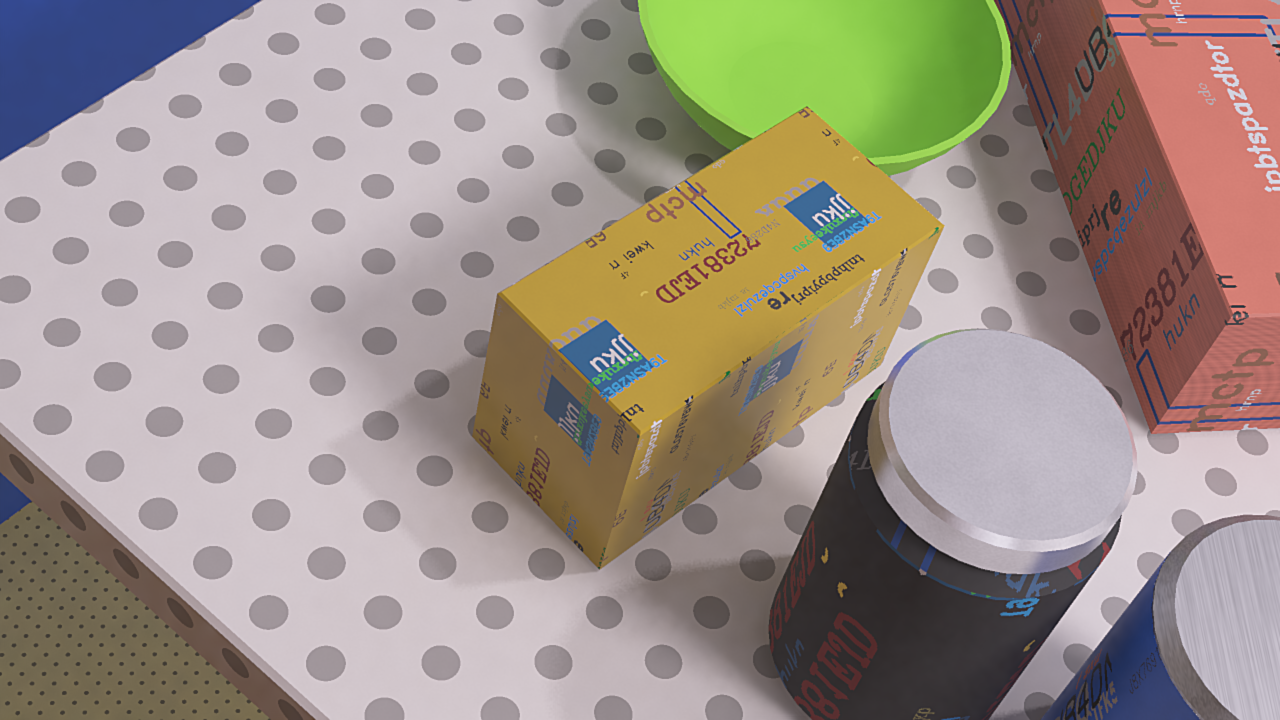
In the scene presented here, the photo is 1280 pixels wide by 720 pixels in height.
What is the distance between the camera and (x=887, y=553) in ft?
1.577

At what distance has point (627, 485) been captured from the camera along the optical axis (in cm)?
53.8

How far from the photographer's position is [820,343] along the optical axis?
0.575 metres

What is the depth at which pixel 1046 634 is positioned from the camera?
1.668ft

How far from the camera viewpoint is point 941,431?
47.6 centimetres

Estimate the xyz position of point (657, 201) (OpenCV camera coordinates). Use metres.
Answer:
(0.005, -0.047, 0.567)

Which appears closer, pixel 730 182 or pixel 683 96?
pixel 730 182

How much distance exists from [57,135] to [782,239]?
0.829 feet

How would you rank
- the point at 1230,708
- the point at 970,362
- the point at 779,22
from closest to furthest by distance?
the point at 1230,708, the point at 970,362, the point at 779,22

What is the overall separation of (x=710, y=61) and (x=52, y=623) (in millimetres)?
781

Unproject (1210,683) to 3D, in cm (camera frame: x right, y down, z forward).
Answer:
(13.8, 7.8, 45.9)

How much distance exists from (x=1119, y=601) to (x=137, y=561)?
30.2 cm

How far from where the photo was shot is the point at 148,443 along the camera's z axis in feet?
1.889

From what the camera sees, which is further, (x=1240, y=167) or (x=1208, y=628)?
(x=1240, y=167)

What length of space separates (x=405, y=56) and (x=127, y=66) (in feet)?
1.587

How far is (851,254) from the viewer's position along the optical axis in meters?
0.567

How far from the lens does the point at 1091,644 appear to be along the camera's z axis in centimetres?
59.0

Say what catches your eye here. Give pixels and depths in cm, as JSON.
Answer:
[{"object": "bowl", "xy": [835, 69], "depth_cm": 71.6}]
